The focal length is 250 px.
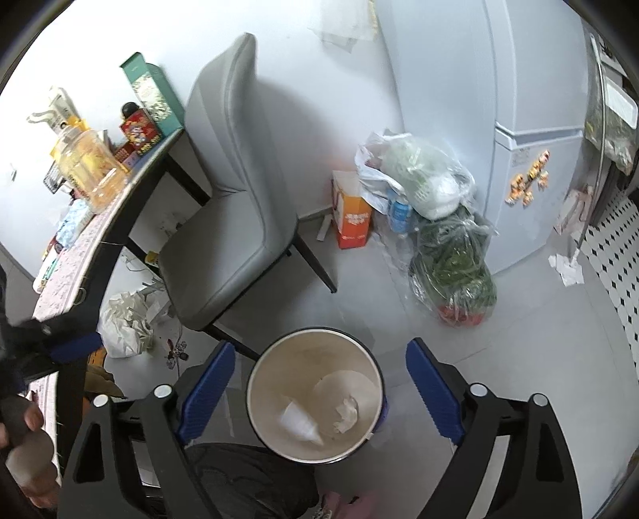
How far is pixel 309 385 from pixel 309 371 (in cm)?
4.7

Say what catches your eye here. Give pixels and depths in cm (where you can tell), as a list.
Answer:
- orange carton (352, 216): 88.0 cm
- grey chair (236, 224): 64.7 cm
- white fridge (519, 100)
- folded white napkin (300, 423): 45.9 cm
- crumpled white tissue (346, 413): 50.6 cm

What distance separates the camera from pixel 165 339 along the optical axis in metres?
1.092

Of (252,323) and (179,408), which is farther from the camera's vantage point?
(252,323)

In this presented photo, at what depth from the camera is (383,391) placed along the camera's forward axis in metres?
0.325

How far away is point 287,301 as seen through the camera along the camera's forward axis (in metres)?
0.976

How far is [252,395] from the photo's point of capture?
0.390 m

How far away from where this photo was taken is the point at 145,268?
1109 millimetres

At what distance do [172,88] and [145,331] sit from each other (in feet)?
4.018

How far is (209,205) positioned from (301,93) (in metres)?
0.506

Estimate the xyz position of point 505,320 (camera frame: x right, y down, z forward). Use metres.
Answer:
(0.645, 0.162, 0.662)

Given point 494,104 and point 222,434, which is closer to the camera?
point 494,104

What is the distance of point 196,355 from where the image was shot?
0.984 metres

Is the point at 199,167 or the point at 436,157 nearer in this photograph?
the point at 436,157

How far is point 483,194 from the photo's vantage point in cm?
52.1

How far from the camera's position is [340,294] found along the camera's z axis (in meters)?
0.931

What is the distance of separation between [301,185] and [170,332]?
100.1cm

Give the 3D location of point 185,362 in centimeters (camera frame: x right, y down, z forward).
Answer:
(-62.6, 41.4, 97.5)
